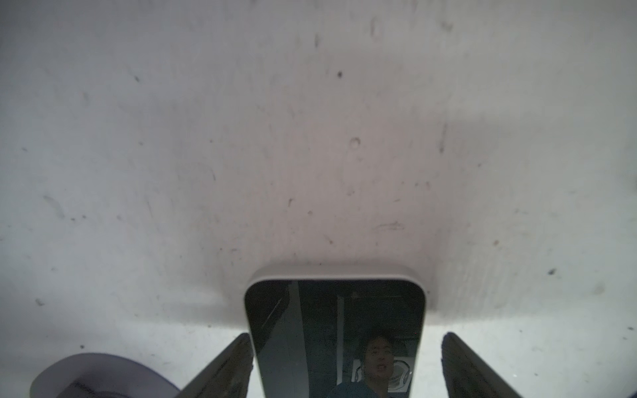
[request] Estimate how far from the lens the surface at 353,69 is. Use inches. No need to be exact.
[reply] The depth is 3in.
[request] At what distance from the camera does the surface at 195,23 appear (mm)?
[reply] 65mm, roughly.
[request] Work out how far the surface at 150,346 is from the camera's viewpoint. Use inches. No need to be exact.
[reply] Approximately 4in.
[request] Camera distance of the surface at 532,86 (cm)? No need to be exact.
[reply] The surface at 532,86 sits about 7cm away.
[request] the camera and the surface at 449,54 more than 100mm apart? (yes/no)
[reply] No.
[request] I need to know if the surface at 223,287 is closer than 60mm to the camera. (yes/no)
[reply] No.
